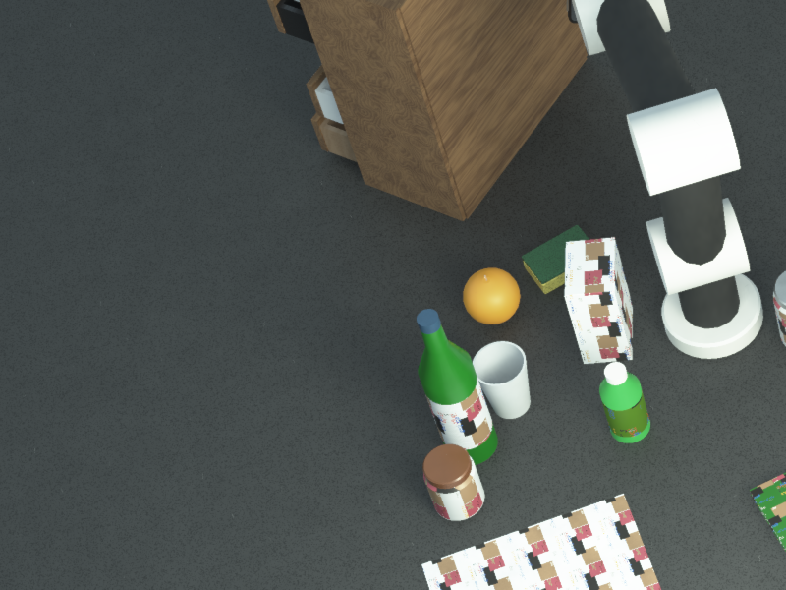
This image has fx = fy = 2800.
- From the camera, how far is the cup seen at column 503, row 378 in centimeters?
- 402 centimetres
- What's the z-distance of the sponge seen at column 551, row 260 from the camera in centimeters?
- 413 centimetres
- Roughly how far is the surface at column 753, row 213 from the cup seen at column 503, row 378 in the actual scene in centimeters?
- 46 centimetres
